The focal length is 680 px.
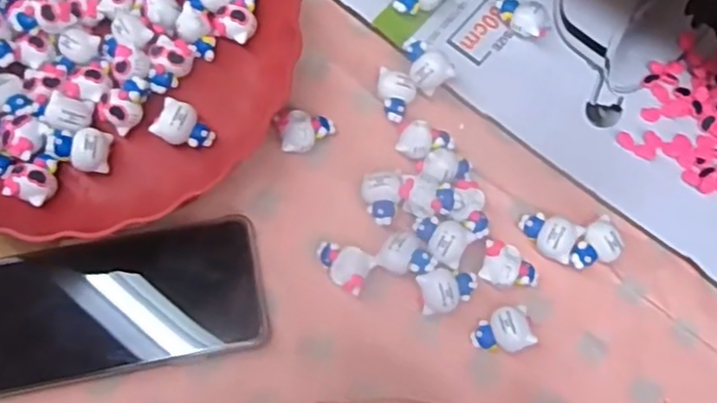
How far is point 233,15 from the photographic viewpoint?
1.388ft

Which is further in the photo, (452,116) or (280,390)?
(452,116)

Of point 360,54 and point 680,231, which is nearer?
point 680,231

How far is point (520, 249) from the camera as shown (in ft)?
1.34

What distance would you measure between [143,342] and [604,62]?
1.095 feet

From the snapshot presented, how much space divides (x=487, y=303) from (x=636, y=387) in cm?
9.5

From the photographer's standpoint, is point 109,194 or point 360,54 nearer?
point 109,194

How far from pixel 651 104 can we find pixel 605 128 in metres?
0.04

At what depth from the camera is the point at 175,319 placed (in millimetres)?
388

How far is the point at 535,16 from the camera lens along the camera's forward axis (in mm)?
423

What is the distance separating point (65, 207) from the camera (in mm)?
400

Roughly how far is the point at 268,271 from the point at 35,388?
0.459ft

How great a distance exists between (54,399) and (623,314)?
326mm

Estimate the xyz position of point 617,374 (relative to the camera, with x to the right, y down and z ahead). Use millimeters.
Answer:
(149, 99, 389)

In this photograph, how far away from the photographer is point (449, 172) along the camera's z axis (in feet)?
1.32

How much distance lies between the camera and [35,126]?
1.322 feet

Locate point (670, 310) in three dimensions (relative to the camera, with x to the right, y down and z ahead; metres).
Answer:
(0.187, 0.066, 0.406)

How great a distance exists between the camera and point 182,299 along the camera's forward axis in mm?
389

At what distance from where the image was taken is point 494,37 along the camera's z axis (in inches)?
17.40

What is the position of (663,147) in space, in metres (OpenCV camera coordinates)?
(0.189, -0.034, 0.421)
